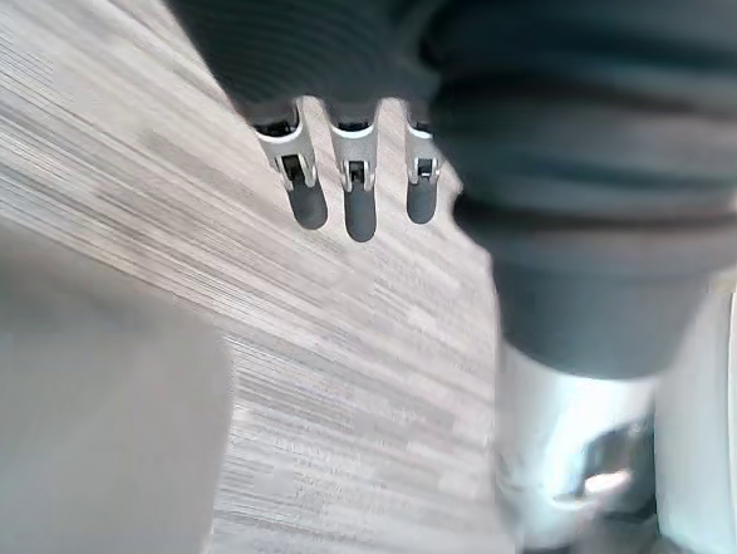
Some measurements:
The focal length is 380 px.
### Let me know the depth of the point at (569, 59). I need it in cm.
About 5.3 cm.

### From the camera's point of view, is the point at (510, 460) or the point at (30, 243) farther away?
I'd go with the point at (30, 243).

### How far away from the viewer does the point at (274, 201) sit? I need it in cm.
The point at (274, 201) sits about 53.1 cm away.

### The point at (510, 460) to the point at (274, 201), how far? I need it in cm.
Best guess: 46.8 cm.

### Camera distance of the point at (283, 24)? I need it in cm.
About 6.0 cm.

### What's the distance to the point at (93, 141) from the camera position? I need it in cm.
Close to 42.8 cm.

